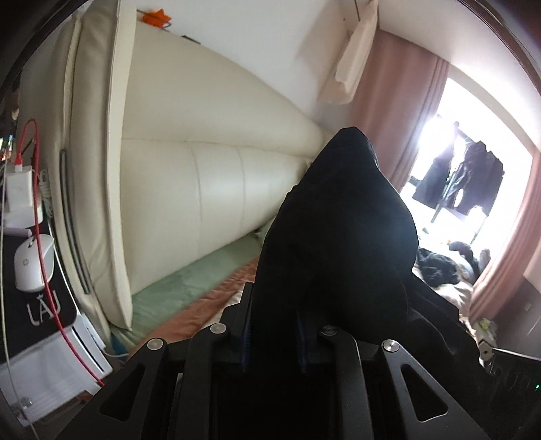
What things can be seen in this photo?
In view are black fabric, a cream padded panel, pinkish curtains, a bright window with dark clothes hanging near it, and a red cable.
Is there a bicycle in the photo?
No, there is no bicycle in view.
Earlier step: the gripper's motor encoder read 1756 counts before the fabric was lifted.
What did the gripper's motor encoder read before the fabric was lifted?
1756 counts
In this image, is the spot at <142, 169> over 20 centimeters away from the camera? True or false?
true
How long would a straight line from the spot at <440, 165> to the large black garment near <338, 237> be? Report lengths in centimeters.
218
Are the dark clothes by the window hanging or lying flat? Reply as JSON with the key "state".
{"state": "hanging"}
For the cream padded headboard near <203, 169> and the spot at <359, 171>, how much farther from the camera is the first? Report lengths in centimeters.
38
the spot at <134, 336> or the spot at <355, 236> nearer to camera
spot at <355, 236>
